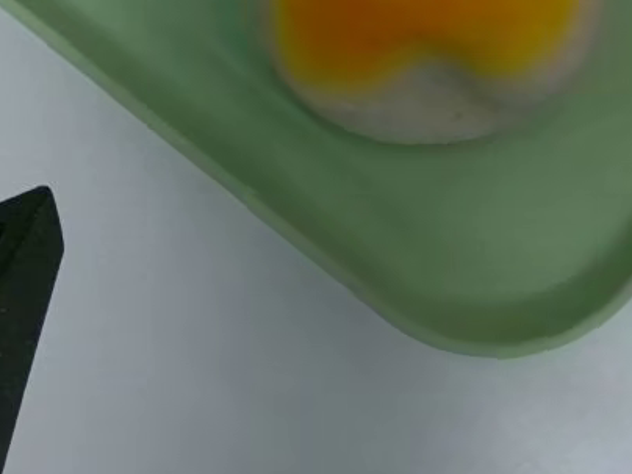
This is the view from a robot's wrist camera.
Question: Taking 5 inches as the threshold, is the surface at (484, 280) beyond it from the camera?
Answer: yes

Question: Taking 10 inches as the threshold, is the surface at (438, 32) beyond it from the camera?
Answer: no

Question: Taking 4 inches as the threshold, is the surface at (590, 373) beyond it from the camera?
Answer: yes

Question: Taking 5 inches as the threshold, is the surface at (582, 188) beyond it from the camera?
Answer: yes

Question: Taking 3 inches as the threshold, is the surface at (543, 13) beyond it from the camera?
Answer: yes

